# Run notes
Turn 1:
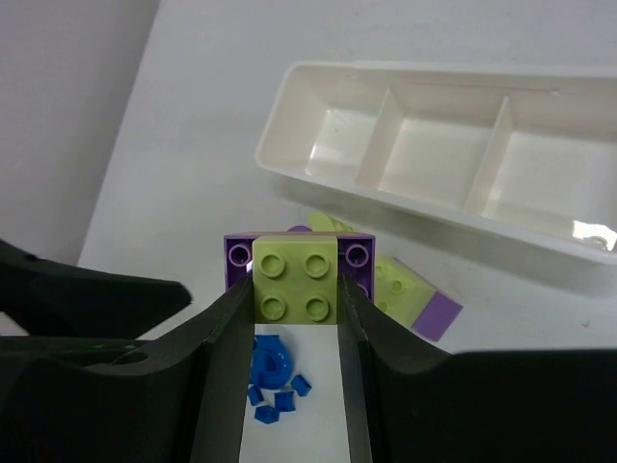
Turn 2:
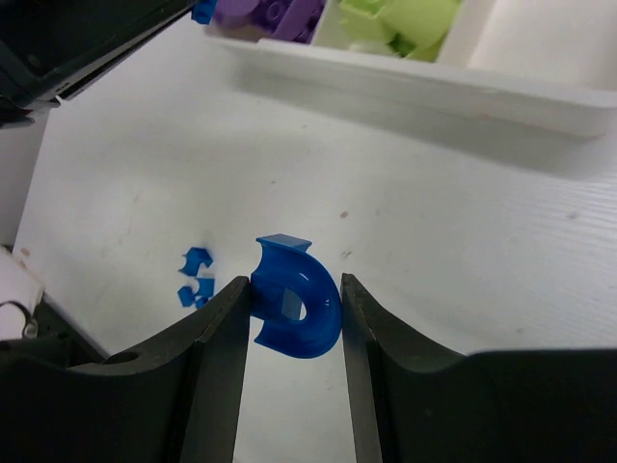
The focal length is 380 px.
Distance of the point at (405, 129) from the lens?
about 242 mm

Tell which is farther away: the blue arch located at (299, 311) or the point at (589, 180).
the point at (589, 180)

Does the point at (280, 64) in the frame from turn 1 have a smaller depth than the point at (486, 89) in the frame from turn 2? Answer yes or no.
no

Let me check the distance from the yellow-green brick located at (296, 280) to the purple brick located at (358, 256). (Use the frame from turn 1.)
about 30 mm

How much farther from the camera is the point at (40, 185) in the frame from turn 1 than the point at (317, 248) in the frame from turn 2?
344 mm

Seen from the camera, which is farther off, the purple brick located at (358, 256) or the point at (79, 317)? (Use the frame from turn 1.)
the point at (79, 317)

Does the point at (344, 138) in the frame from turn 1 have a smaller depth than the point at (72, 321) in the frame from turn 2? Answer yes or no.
yes

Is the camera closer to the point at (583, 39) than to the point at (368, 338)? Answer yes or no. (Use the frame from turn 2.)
no

